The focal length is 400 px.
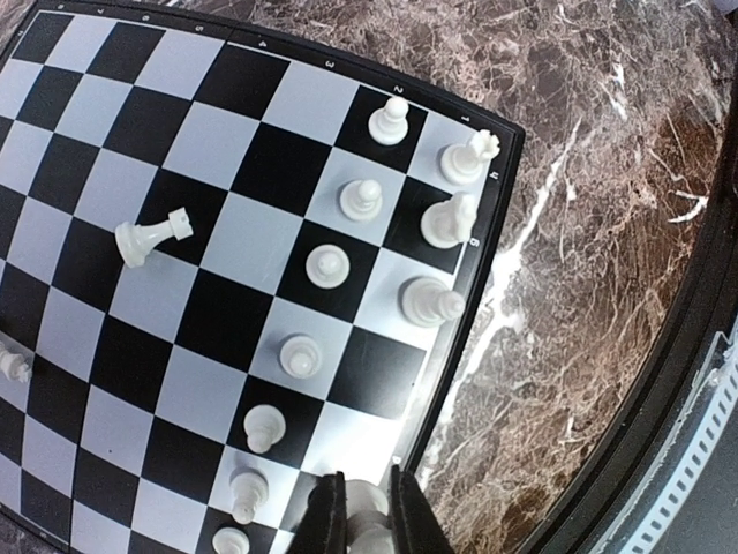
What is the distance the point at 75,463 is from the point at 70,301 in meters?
0.07

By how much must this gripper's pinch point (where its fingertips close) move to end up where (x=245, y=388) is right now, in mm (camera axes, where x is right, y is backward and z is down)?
(-46, -51, -12)

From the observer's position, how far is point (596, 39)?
19.3 cm

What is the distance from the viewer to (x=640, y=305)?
0.616 ft

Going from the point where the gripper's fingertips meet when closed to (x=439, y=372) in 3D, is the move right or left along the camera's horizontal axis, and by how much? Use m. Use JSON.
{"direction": "right", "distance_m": 0.030}

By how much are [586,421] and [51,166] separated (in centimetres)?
29.4

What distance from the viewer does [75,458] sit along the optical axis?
0.13m

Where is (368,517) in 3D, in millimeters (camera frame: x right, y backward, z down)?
(2, -70, 48)

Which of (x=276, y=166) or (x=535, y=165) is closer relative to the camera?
(x=276, y=166)

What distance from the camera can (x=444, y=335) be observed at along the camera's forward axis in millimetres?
155

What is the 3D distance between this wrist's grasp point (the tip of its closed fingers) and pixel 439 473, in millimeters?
94

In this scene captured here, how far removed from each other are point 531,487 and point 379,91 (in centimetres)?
20.7

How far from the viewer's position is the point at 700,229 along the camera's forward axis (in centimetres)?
19.8

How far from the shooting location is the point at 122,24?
0.464ft

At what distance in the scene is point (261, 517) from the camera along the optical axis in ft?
0.47

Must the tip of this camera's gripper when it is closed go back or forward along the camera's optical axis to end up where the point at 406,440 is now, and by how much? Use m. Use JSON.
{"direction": "forward", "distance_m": 0.059}

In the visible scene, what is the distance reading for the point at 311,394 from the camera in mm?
147

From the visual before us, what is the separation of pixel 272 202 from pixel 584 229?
0.510 feet

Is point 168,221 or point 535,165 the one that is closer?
point 168,221

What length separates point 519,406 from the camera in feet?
0.58

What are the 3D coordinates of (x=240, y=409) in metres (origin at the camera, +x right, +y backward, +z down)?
(-0.046, -0.143, 0.051)

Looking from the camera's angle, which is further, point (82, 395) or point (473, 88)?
point (473, 88)

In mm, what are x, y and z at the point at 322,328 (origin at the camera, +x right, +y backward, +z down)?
(-14, -148, 19)

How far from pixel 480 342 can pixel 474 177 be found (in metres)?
0.07

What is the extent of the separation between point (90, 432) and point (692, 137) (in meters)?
0.40
